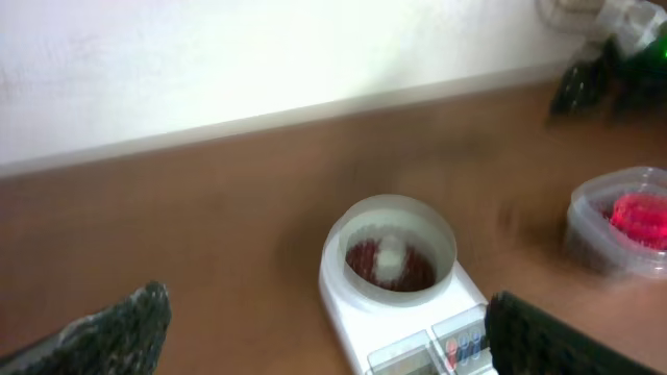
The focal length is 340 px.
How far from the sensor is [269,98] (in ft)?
1.99

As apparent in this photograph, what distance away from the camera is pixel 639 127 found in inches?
26.61

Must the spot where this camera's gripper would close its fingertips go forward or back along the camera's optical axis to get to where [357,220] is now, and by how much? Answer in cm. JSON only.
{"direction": "forward", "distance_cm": 27.9}

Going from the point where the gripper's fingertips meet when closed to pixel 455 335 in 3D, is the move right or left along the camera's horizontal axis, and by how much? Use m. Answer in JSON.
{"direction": "right", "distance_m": 0.124}

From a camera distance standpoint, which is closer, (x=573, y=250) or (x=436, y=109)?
(x=573, y=250)

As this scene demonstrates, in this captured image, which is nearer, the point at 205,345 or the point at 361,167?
the point at 205,345

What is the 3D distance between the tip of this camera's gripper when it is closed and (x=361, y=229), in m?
0.29

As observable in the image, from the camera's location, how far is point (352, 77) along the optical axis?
63.9 cm

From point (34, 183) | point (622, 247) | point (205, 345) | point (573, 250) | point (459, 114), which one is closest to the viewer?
point (205, 345)

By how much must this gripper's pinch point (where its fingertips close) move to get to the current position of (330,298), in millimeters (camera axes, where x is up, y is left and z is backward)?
(-84, 3, -267)

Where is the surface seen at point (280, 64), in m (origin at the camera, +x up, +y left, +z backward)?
(0.211, 0.091, -0.573)

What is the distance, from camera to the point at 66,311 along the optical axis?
366 millimetres

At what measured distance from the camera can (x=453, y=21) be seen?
63.9 cm

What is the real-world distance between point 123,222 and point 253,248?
0.617 ft

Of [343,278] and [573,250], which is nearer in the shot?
[343,278]

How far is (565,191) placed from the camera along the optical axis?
1.744 ft

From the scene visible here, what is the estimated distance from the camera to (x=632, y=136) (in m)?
0.65

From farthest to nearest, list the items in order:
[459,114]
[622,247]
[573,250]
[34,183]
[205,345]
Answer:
[459,114] > [34,183] > [573,250] > [622,247] > [205,345]

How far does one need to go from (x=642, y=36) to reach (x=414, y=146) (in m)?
0.32

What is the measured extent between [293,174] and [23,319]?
361 millimetres

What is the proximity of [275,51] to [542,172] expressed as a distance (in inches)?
19.23

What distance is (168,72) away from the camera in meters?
0.52

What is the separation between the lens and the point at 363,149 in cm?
59.3

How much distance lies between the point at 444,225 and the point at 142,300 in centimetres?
44.1

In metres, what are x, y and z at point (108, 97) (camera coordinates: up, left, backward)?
(0.139, 0.343, -0.509)

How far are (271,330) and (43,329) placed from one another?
239 mm

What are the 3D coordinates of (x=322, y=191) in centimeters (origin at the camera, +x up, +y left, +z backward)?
(-0.4, 1.8, -51.4)
